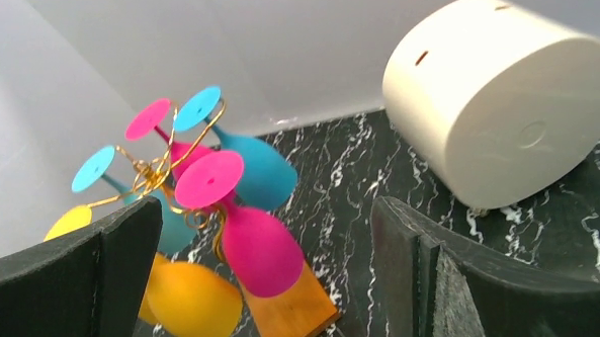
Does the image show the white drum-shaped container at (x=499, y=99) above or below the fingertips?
In the image, the white drum-shaped container at (x=499, y=99) is above the fingertips.

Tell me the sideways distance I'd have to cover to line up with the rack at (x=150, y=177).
15.0cm left or so.

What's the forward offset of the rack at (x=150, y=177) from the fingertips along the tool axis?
Still 20.3cm.

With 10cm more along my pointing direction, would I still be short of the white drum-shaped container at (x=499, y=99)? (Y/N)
Y

